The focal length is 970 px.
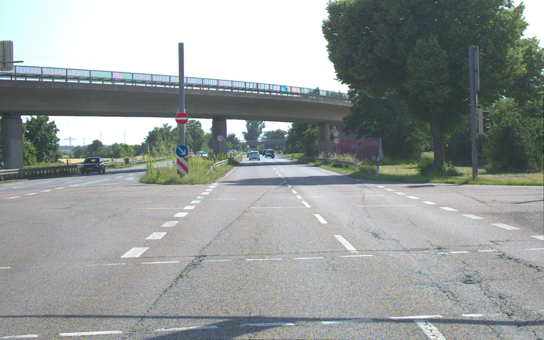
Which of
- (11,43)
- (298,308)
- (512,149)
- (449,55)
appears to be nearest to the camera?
(298,308)

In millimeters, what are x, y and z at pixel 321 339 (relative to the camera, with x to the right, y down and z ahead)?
(412, 1391, 7854)

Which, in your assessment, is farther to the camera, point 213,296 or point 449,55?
point 449,55

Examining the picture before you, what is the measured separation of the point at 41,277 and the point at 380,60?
43.4 metres

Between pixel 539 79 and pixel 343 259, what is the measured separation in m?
42.3

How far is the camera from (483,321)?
8.80m

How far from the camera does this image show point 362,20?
5393 cm

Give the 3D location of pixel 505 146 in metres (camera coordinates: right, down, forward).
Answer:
(15.79, -1.33, 65.05)

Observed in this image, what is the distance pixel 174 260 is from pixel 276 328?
17.2 ft

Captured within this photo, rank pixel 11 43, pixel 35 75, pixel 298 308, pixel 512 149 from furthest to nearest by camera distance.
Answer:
1. pixel 35 75
2. pixel 512 149
3. pixel 11 43
4. pixel 298 308

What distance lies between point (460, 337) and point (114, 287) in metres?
4.36

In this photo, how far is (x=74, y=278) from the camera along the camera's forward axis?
11.6 metres

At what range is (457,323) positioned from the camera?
862cm

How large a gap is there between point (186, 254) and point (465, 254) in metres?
4.09

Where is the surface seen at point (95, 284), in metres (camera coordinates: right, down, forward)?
(-2.00, 1.34, 11.09)

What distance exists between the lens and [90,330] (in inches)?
324

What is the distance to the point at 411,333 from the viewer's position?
26.7ft

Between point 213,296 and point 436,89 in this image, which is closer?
point 213,296

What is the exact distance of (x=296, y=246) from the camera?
1548 centimetres

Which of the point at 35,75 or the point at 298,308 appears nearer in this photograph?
the point at 298,308

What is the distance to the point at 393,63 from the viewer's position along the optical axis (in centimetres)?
5542

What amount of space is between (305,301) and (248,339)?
2068mm

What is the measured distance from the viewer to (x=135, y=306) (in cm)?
955
